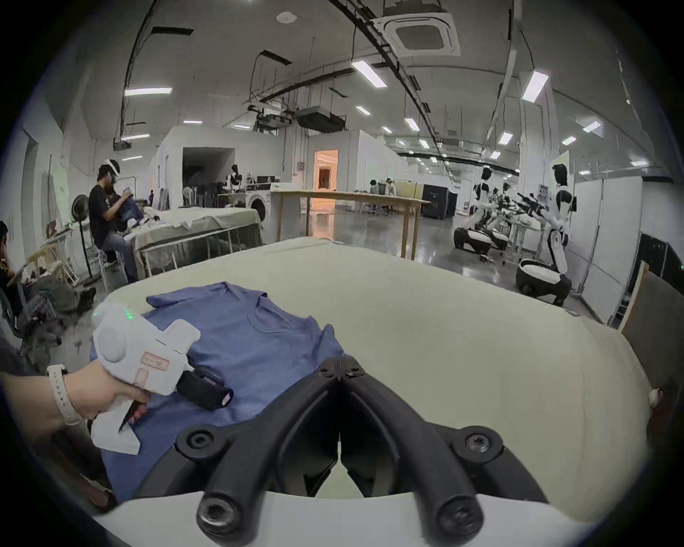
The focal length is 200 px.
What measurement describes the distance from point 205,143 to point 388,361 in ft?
25.001

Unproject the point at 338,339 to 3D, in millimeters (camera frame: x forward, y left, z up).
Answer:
(410, 7, -137)

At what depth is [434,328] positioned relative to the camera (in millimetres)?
452

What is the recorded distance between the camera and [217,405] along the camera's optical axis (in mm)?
226

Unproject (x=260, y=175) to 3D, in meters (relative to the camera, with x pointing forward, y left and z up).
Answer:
(6.585, 3.040, 3.673)

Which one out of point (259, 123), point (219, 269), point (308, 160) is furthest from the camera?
point (308, 160)

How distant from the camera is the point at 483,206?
2.741 meters

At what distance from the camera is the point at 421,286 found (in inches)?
26.72

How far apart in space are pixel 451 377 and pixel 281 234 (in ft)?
8.578

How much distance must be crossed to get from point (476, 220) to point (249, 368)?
3.788 metres

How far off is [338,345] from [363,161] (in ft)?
24.328

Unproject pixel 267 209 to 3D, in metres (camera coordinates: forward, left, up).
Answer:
(2.432, 0.967, 0.835)

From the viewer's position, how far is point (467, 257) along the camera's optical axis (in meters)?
2.864

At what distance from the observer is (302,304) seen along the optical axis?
1.734 feet

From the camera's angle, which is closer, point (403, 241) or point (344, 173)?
point (403, 241)

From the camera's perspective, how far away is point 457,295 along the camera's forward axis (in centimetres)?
62.5

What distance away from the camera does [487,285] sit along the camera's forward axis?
725 mm

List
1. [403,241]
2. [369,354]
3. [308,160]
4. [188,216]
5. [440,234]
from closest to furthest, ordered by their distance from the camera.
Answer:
[369,354] → [188,216] → [403,241] → [440,234] → [308,160]

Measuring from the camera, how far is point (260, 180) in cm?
637.2

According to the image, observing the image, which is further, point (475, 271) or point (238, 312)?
point (475, 271)

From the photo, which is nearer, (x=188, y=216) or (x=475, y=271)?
(x=188, y=216)

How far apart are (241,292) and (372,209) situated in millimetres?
6835

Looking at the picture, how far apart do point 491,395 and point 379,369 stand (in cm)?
22.2
